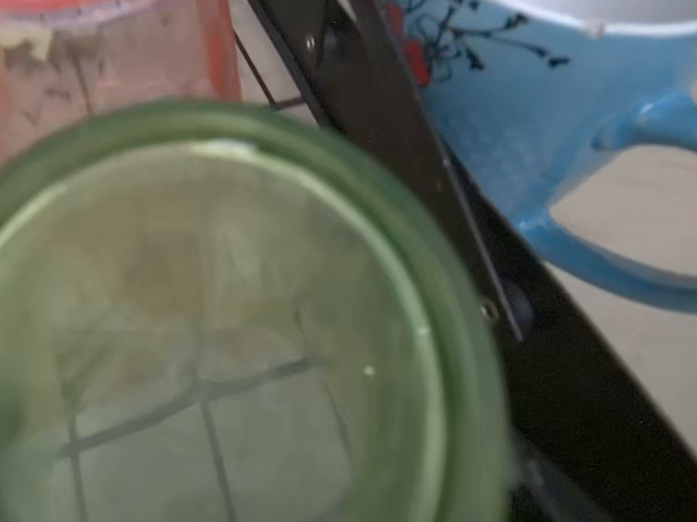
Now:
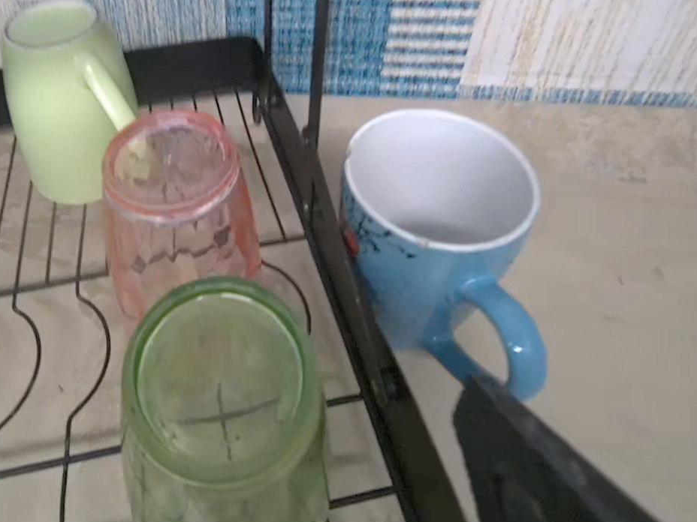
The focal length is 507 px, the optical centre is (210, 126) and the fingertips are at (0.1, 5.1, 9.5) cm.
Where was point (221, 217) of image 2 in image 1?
[179, 16]
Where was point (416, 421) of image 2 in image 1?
[600, 369]
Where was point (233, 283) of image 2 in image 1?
[207, 113]
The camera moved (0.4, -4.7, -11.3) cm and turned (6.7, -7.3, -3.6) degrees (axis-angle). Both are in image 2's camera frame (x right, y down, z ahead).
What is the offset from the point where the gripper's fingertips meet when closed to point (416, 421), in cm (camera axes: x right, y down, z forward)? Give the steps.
Same point in image 1: (600, 369)
Lens distortion: small
With the camera's turn undone = (600, 369) rotated by (-6.7, 7.3, 3.6) degrees = (729, 515)
Parallax in x = 729 - 416 = 313 px
Pixels from centre = 729 - 210 = 519 px
Depth = (focal length × move right - pixels from centre × move ahead) / parallax = (507 × 0.4 - 519 × (-11.3)) / 313 = (202.8 - (-5864.7)) / 313 = 6067.5 / 313 = 19.4 cm
Right of the camera ≈ 7.9 cm
Down from the camera ≈ 10.6 cm
Offset = (right, down, depth) - fingertips = (7.9, 10.6, 19.4) - (0.1, 5.1, 9.5) = (7.8, 5.5, 9.9) cm
Between the fingers? no
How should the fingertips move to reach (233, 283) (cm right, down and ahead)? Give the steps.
Same point in image 1: (207, 113)
Lens distortion: small, but non-square pixels can throw off triangulation
Estimated depth ≈ 18.2 cm
Right of the camera ≈ 0.8 cm
Down from the camera ≈ 5.2 cm
Offset = (right, down, depth) - fingertips = (0.8, 5.2, 18.2) - (0.1, 5.1, 9.5) = (0.7, 0.1, 8.7) cm
Between the fingers? no
